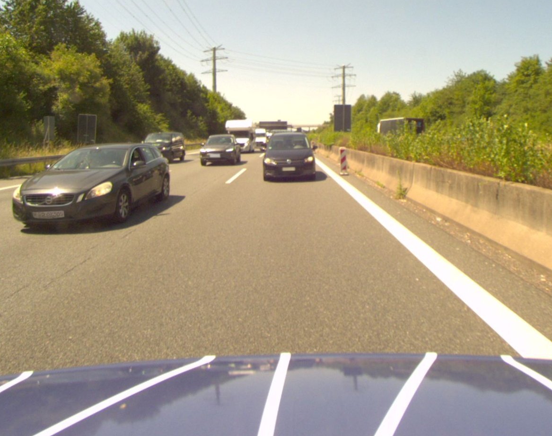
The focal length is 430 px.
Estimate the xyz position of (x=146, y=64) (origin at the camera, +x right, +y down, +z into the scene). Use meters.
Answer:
(-20.56, -24.51, 65.81)

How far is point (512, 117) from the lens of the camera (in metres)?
47.0

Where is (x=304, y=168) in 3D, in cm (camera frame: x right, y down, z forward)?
(95, -168, 1407)

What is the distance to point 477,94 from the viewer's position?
176ft

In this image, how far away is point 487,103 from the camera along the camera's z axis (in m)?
53.6

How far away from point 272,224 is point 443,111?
7225cm

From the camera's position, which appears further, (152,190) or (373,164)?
(373,164)

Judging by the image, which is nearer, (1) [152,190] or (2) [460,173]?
(2) [460,173]

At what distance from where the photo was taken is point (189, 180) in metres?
16.4

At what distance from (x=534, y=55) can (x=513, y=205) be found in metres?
62.5

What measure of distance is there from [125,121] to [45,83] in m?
16.2

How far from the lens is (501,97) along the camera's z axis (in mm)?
54962

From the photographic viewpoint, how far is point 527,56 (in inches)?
1977

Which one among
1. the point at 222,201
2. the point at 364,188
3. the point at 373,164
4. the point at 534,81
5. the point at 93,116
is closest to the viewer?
the point at 222,201

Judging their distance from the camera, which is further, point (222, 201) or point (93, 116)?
point (93, 116)

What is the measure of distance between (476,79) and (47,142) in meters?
61.3

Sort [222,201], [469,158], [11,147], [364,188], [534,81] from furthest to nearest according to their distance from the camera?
[534,81], [11,147], [364,188], [222,201], [469,158]

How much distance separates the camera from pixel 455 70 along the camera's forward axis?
68.9 m

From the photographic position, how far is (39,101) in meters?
32.4

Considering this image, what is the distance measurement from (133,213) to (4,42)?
97.0ft

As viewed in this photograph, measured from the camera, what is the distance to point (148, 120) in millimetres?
49820

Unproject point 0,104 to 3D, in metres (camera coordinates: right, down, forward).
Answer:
(-17.16, -7.11, 26.43)

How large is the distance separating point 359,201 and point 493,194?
473 centimetres
